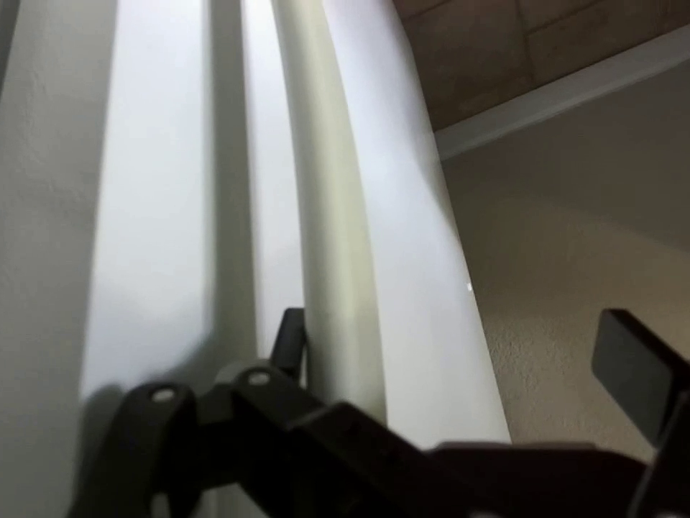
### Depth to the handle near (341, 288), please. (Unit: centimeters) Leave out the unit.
13.6

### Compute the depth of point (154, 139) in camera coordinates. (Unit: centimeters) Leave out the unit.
16.9

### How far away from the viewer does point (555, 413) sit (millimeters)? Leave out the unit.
1006

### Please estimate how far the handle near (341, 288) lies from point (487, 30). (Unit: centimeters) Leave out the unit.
113.0

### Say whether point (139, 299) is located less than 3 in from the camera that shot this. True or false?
False

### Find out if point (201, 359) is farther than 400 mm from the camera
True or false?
False

